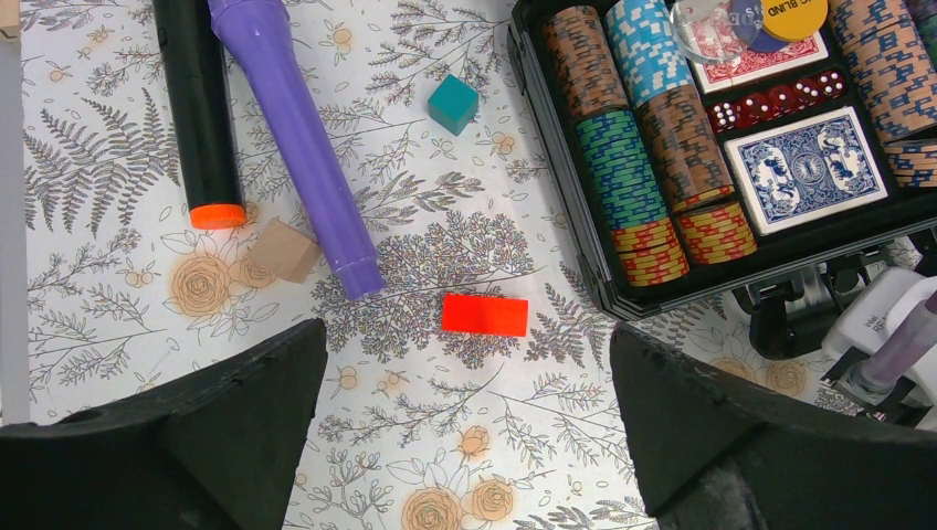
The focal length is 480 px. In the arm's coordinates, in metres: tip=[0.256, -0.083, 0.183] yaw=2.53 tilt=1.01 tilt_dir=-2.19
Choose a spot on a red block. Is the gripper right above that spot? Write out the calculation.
Red block: at (486, 315)
Going straight down, the gripper lands at: (462, 332)
Gap right in the picture ≈ 0.016 m
Gap up in the picture ≈ 0.012 m
Picture right, in the arm's axes = (cos(yaw), sin(yaw)) = (cos(2.53), sin(2.53)) = (-0.819, 0.574)
Picture up, in the arm's axes = (-sin(yaw), cos(yaw)) = (-0.574, -0.819)
Move = gap right × picture right + gap up × picture up = 0.016 × (-0.819, 0.574) + 0.012 × (-0.574, -0.819) = (-0.020, -0.001) m
Goal = tip + move = (0.256, -0.083) + (-0.020, -0.001) = (0.236, -0.084) m
Length of the move = √((-0.020)² + (-0.001)²) = 0.02002 m
Lined up (within 0.02 m)? 0.02002 ≥ 0.02, so no
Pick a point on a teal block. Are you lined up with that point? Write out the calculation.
Teal block: at (453, 99)
Going straight down, the gripper lands at: (462, 332)
Gap right in the picture ≈ -0.007 m
Gap up in the picture ≈ 0.153 m
Picture right, in the arm's axes = (cos(yaw), sin(yaw)) = (cos(2.53), sin(2.53)) = (-0.819, 0.574)
Picture up, in the arm's axes = (-sin(yaw), cos(yaw)) = (-0.574, -0.819)
Move = gap right × picture right + gap up × picture up = -0.007 × (-0.819, 0.574) + 0.153 × (-0.574, -0.819) = (-0.082, -0.129) m
Goal = tip + move = (0.256, -0.083) + (-0.082, -0.129) = (0.174, -0.212) m
Length of the move = √((-0.082)² + (-0.129)²) = 0.153 m
Lined up (within 0.02 m)? 0.153 ≥ 0.02, so no
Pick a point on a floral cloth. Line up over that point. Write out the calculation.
Floral cloth: at (466, 438)
Going straight down, the gripper lands at: (462, 332)
Gap right in the picture ≈ 0.004 m
Gap up in the picture ≈ -0.070 m
Picture right, in the arm's axes = (cos(yaw), sin(yaw)) = (cos(2.53), sin(2.53)) = (-0.819, 0.574)
Picture up, in the arm's axes = (-sin(yaw), cos(yaw)) = (-0.574, -0.819)
Move = gap right × picture right + gap up × picture up = 0.004 × (-0.819, 0.574) + (-0.070) × (-0.574, -0.819) = (0.037, 0.060) m
Goal = tip + move = (0.256, -0.083) + (0.037, 0.060) = (0.293, -0.023) m
Length of the move = √(0.037² + 0.060²) = 0.070 m
Lined up before moving (within 0.02 m)? 0.070 ≥ 0.02, so no
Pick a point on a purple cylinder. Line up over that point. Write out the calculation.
Purple cylinder: at (249, 21)
Going straight down, the gripper lands at: (462, 332)
Gap right in the picture ≈ -0.137 m
Gap up in the picture ≈ 0.194 m
Picture right, in the arm's axes = (cos(yaw), sin(yaw)) = (cos(2.53), sin(2.53)) = (-0.819, 0.574)
Picture up, in the arm's axes = (-sin(yaw), cos(yaw)) = (-0.574, -0.819)
Move = gap right × picture right + gap up × picture up = -0.137 × (-0.819, 0.574) + 0.194 × (-0.574, -0.819) = (0.001, -0.238) m
Goal = tip + move = (0.256, -0.083) + (0.001, -0.238) = (0.257, -0.321) m
Length of the move = √(0.001² + (-0.238)²) = 0.238 m
Lined up before moving (within 0.02 m)? 0.238 ≥ 0.02, so no
